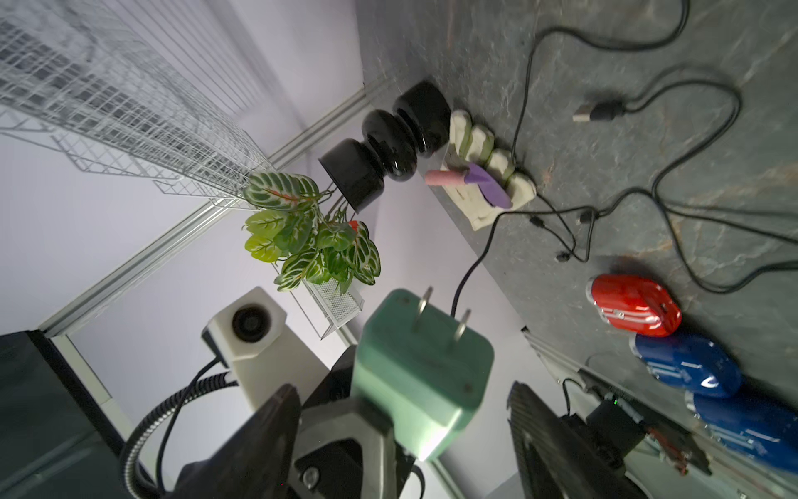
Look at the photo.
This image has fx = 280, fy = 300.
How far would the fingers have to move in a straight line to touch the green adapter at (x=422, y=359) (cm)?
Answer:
2.3
